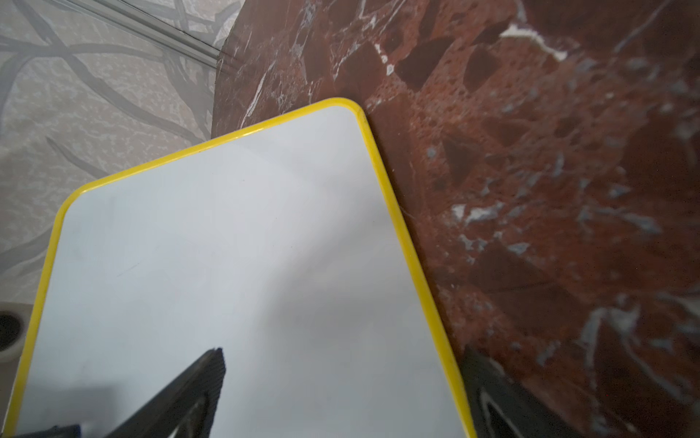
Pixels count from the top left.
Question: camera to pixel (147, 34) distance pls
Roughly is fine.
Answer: 18 inches

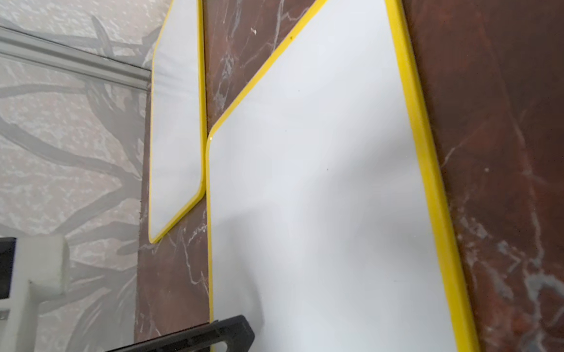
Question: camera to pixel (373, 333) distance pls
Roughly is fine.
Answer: 5 inches

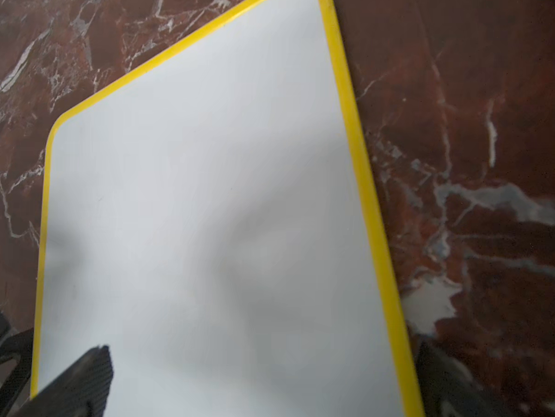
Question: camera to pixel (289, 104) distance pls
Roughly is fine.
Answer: 5 inches

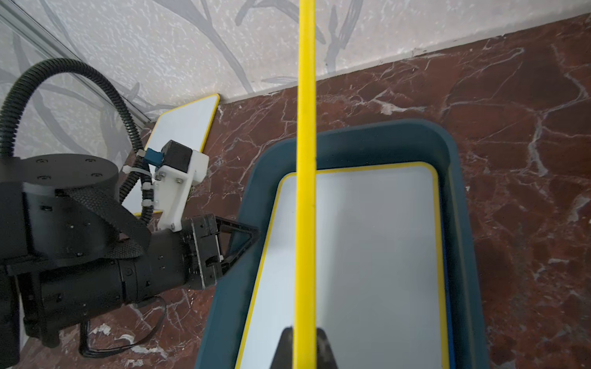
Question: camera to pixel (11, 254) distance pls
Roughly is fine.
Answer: 7 inches

